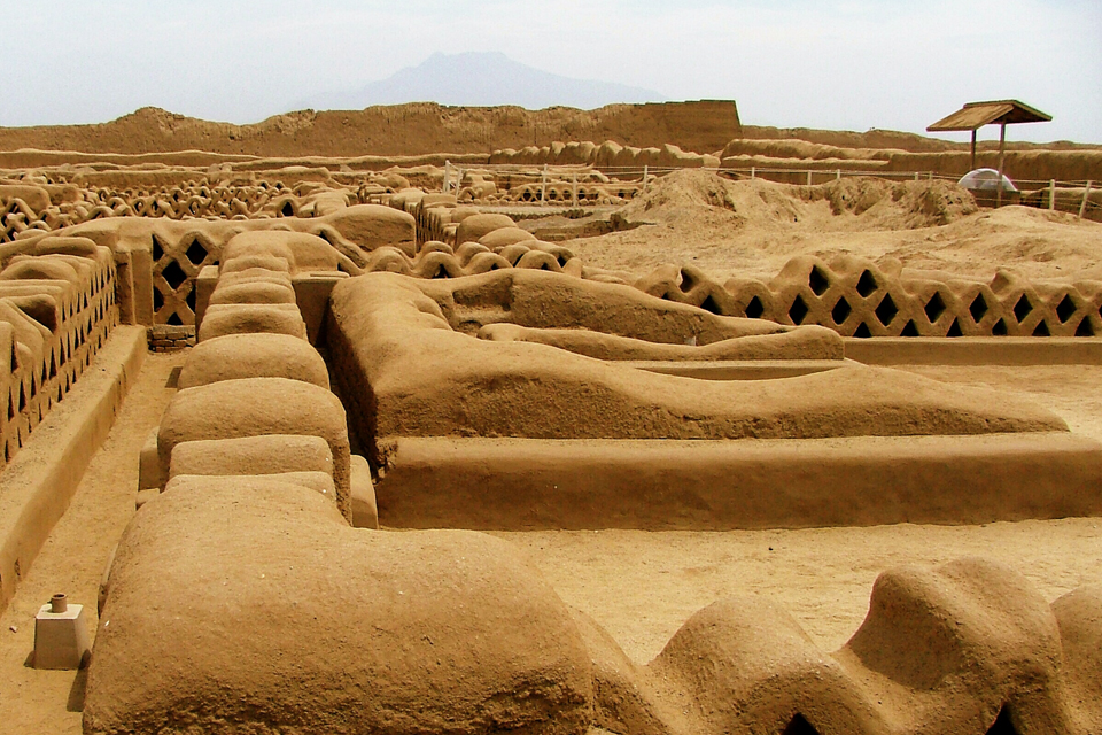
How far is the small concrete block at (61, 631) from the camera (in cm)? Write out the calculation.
Endpoints: (60, 593), (60, 669)
Physical size ≈ 20.0 cm
Apparent size = 669 − 593 = 76 px
Focal length ≈ 1050 px
Distance = focal length × physical size / apparent size = 1050 × 20.0 / 76 = 276.3 cm
